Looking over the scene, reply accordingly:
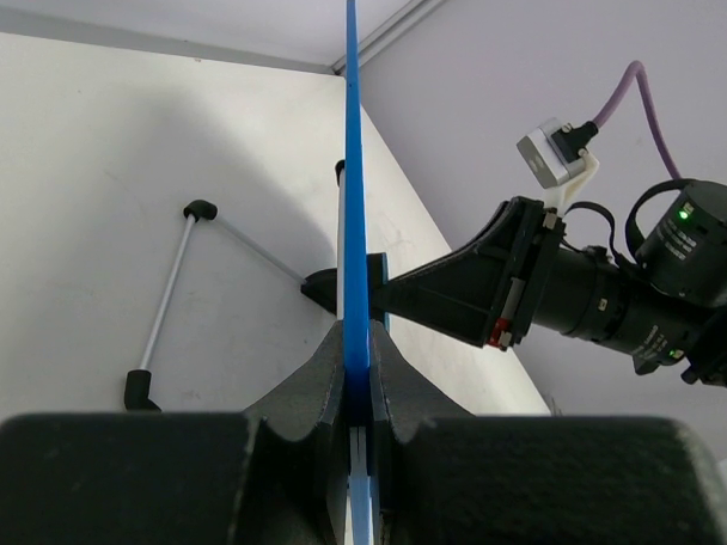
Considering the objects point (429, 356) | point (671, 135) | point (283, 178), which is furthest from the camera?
point (671, 135)

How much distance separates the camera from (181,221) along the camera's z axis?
0.301 metres

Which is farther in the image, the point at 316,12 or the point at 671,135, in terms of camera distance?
the point at 671,135

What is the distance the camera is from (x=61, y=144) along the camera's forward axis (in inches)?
9.91

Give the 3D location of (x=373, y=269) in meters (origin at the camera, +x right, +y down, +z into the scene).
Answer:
(0.007, -0.002, 0.323)

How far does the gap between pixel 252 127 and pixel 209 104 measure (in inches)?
2.08

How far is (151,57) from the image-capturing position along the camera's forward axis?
14.19 inches

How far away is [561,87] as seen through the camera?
2.405 feet

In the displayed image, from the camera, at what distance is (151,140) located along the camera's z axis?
31.4 cm

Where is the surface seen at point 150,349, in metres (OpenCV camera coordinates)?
(-0.108, 0.039, 0.235)

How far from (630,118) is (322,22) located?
49.0 centimetres

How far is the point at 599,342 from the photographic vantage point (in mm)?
309

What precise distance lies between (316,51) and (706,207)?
582 mm

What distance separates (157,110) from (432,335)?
375 millimetres

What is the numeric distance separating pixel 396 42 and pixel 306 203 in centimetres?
46.2

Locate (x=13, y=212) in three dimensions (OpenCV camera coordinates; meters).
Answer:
(-0.160, -0.028, 0.212)

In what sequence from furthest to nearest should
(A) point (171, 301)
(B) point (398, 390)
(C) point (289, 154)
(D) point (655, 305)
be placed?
(C) point (289, 154), (D) point (655, 305), (A) point (171, 301), (B) point (398, 390)

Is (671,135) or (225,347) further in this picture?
(671,135)

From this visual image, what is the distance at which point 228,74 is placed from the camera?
45.3cm

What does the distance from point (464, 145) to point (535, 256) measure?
1.815 feet

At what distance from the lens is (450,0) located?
0.734 metres

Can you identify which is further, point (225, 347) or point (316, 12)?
point (316, 12)

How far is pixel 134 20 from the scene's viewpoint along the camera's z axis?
1.226 feet
